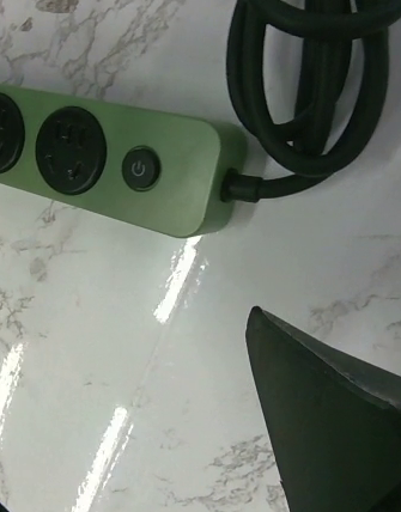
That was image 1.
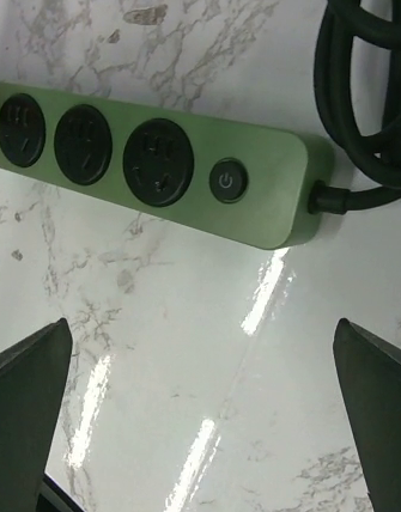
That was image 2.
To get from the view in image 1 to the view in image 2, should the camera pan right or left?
Left

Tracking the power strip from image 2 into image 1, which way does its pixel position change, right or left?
Left

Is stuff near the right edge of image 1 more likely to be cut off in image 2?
Yes

